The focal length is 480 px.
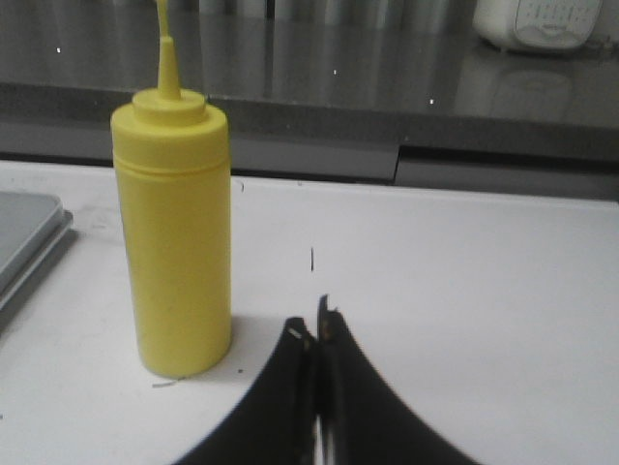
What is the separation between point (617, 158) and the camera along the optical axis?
0.558m

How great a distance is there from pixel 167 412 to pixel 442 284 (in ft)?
0.827

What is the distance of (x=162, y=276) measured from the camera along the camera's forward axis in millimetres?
272

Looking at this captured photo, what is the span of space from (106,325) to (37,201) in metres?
0.149

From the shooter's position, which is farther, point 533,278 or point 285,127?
point 285,127

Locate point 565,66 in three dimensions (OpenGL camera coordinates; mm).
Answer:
(454, 272, -844)

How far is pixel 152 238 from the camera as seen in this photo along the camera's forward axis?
26.0 cm

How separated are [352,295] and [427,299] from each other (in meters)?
0.063

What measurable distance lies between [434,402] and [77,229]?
0.352m

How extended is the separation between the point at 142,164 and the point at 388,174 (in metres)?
0.394

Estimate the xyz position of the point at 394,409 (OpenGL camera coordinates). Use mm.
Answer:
(14, -29, -75)

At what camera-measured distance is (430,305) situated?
0.398m

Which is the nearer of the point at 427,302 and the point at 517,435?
the point at 517,435

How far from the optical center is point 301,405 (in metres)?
0.084

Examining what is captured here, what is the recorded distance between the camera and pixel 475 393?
320mm

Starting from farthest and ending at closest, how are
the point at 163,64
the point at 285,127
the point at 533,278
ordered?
1. the point at 285,127
2. the point at 533,278
3. the point at 163,64

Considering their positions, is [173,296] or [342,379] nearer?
[342,379]

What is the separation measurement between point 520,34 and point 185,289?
2.736 ft

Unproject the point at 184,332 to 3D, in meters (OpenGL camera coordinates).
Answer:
(-0.075, -0.068, -0.294)

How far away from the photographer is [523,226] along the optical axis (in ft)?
1.737

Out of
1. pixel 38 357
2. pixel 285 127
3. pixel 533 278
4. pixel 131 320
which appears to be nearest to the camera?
pixel 38 357

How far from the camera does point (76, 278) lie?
39.2 centimetres

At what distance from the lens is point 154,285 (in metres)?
0.276
